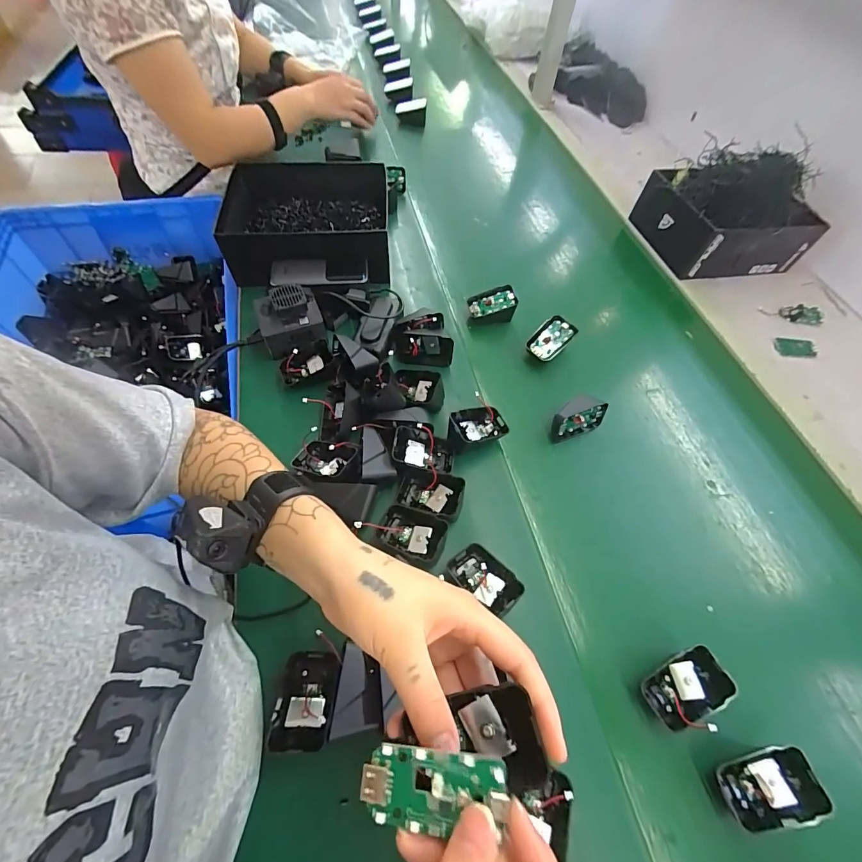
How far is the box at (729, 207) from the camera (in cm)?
69.2
